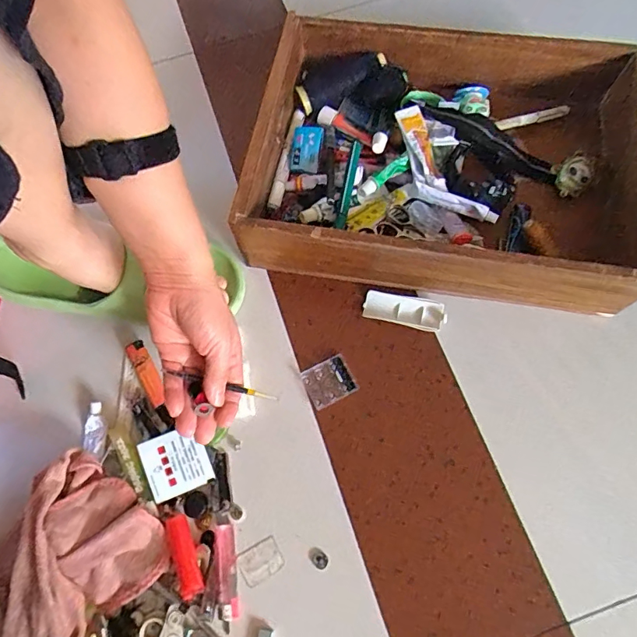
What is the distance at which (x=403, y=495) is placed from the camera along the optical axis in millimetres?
446

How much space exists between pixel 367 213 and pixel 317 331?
0.143 metres

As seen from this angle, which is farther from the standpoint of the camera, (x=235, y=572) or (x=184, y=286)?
(x=235, y=572)

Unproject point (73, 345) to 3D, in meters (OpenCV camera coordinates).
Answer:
(-0.275, 0.030, 0.519)

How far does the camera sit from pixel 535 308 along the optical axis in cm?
50.6

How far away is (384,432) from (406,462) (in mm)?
37

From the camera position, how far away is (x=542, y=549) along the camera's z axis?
1.401ft

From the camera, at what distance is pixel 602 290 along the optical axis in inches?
17.76

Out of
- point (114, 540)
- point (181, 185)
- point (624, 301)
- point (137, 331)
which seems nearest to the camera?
point (181, 185)

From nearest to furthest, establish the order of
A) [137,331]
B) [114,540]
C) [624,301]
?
[114,540], [624,301], [137,331]

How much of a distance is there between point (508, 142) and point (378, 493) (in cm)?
42.5

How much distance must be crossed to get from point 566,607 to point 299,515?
24.9 cm

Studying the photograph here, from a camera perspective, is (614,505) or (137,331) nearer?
(614,505)

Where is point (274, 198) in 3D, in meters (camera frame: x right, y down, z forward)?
(-0.051, -0.138, 0.533)

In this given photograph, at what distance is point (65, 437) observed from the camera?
1.586 ft

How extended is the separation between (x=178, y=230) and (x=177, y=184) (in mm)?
34

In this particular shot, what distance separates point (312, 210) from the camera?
49.9 cm

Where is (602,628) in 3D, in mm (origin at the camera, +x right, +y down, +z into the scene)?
(246, 269, 402)

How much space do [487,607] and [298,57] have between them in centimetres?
62.4

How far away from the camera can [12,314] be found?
52.7cm

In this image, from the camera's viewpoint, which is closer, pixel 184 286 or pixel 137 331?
pixel 184 286

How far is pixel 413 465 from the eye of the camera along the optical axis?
45.7 cm

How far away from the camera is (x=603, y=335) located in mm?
494
